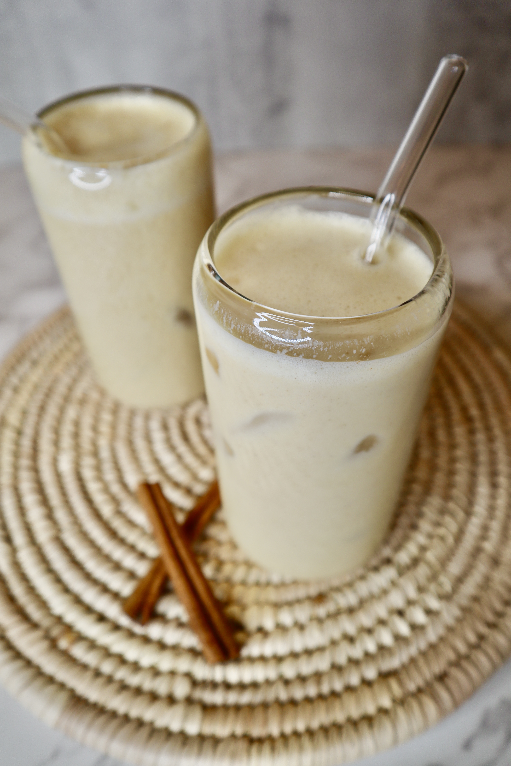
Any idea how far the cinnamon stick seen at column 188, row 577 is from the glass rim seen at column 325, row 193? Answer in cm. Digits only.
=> 13.9
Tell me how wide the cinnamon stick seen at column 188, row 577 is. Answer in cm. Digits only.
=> 1.1
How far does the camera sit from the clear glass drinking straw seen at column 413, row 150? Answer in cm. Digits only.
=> 27.3
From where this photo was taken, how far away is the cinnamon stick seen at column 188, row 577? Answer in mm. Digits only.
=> 313
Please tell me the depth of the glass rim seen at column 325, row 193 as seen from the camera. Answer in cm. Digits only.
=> 28.8
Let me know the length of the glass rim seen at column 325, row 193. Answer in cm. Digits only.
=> 7.4
